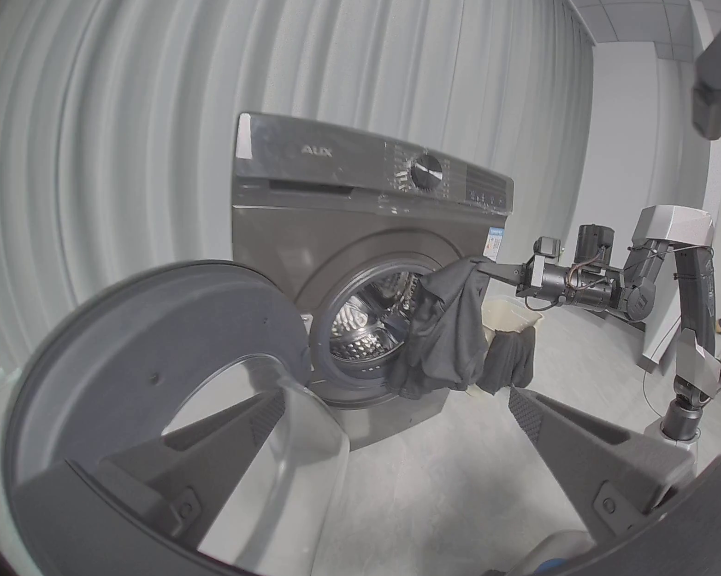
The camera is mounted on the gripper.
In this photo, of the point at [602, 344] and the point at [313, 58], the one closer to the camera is the point at [313, 58].
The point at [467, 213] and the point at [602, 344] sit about 1.923 metres from each other.
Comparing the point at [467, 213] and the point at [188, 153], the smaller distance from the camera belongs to the point at [467, 213].
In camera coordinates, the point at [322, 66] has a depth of 0.636 metres.
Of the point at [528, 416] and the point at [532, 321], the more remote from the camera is the point at [532, 321].
